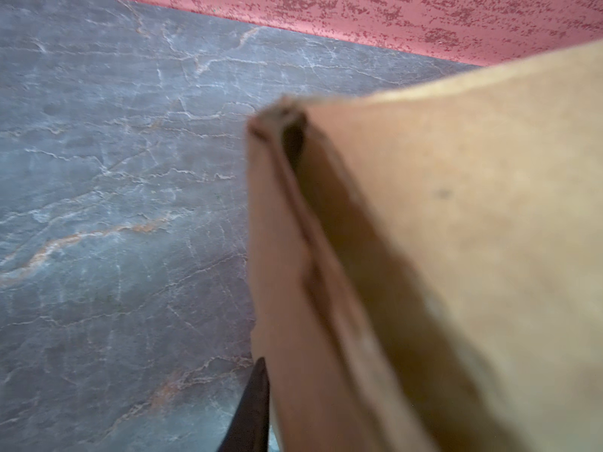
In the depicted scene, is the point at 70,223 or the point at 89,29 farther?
the point at 89,29

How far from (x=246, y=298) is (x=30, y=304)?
5.01 inches

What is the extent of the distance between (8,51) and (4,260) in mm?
189

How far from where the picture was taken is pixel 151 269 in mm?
165

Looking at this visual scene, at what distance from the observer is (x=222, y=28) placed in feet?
0.925

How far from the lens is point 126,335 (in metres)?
0.147

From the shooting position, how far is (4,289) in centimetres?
14.1

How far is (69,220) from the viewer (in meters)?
0.165

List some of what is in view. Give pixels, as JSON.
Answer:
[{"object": "doubled side wall", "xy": [476, 234]}]

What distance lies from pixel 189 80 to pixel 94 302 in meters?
0.200

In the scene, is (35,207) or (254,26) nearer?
(35,207)

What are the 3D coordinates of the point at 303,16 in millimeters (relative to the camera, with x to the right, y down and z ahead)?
(2, -250, 323)

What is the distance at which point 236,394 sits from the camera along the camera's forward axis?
0.149 m

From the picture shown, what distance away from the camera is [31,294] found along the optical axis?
0.472ft

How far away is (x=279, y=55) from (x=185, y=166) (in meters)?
0.171

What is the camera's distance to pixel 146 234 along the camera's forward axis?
0.570 feet

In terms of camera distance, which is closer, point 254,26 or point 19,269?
point 19,269

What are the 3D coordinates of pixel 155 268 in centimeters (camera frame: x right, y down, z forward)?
(-9.9, 2.7, 16.6)
